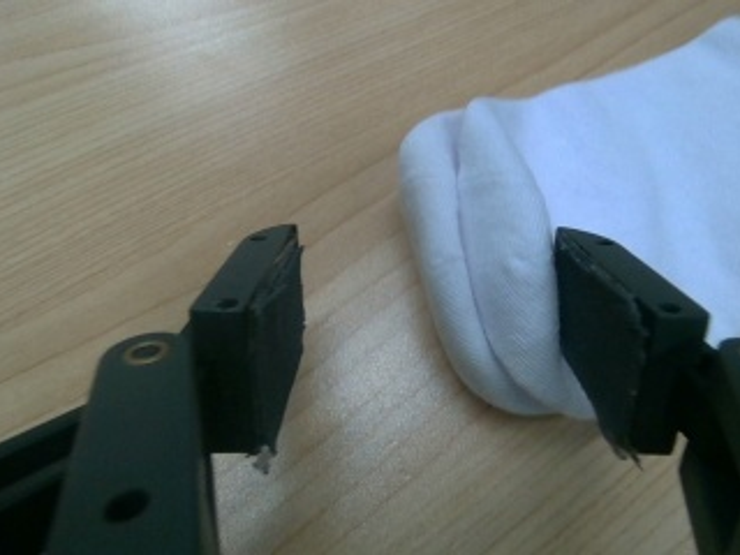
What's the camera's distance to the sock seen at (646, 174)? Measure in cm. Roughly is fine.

13

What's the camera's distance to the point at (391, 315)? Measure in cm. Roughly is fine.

12

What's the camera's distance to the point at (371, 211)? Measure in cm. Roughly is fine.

14

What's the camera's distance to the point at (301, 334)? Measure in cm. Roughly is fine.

10

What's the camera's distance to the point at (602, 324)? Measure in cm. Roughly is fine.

8

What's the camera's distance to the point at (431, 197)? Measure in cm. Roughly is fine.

12

